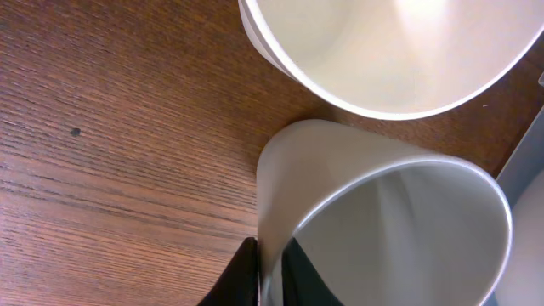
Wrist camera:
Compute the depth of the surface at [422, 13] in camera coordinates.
3.7 in
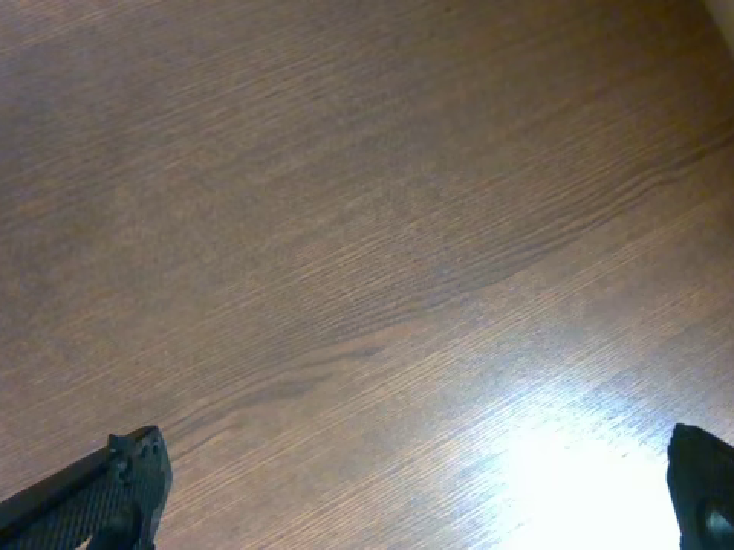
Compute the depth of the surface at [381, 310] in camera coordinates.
13.1 in
